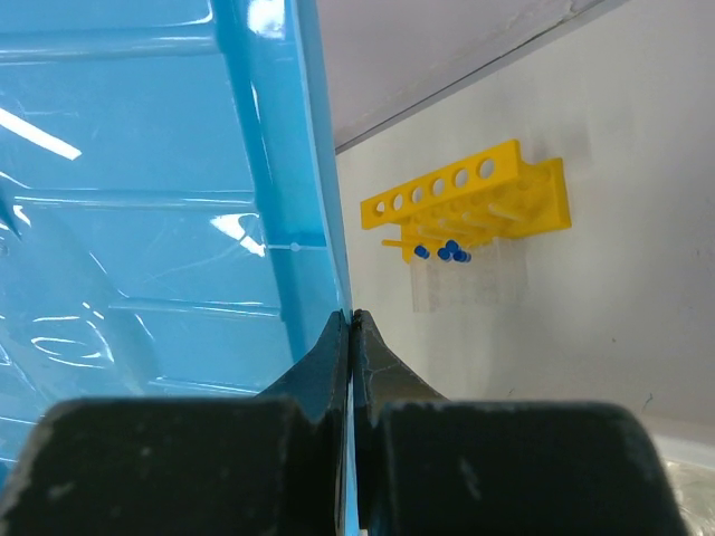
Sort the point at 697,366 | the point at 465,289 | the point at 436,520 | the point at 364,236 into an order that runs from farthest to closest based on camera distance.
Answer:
1. the point at 364,236
2. the point at 465,289
3. the point at 697,366
4. the point at 436,520

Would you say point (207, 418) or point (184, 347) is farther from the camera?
point (184, 347)

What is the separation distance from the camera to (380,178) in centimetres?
70.1

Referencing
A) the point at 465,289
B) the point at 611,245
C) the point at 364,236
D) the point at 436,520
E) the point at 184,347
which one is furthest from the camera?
the point at 364,236

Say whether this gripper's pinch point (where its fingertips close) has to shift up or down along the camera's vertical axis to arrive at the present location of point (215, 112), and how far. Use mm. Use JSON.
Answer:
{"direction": "up", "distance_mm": 58}

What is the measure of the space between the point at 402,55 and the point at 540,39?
0.166 m

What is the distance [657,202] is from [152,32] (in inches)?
17.35

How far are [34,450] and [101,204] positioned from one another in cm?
12.0

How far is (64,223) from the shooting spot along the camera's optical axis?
0.462 ft

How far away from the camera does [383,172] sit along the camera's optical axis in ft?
2.280

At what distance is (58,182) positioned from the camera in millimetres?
136

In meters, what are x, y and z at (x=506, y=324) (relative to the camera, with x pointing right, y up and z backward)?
(0.174, -0.064, -0.507)

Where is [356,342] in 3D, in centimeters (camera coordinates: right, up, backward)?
(0.0, -1.9, -11.3)

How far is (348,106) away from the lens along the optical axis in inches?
26.97

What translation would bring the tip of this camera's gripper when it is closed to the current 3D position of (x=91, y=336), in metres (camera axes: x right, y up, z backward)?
(-0.097, -0.008, -0.010)

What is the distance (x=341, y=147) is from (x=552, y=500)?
79.6cm

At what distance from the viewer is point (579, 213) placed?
0.454 m

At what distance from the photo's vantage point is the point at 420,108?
0.646m

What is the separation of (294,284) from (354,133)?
664 mm

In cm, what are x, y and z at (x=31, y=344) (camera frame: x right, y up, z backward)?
(-12.9, -3.0, -17.1)

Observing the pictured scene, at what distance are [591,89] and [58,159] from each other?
0.494m

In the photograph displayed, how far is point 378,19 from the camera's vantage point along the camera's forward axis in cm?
50.4

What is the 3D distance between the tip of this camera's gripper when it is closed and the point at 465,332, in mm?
429

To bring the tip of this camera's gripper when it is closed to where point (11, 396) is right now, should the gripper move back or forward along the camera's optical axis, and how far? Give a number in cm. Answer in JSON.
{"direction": "forward", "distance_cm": 4.6}

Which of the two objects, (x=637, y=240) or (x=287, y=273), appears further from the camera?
(x=637, y=240)

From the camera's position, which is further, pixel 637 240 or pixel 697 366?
pixel 637 240

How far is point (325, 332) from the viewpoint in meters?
0.120
